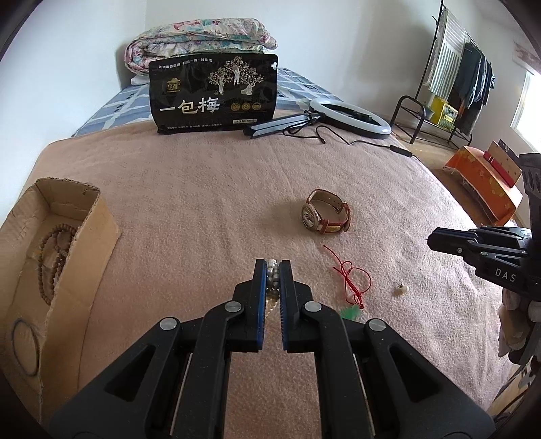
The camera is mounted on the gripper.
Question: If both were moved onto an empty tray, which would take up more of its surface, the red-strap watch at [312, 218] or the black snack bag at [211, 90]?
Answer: the black snack bag

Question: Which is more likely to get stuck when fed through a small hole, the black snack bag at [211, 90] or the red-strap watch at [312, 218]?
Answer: the black snack bag

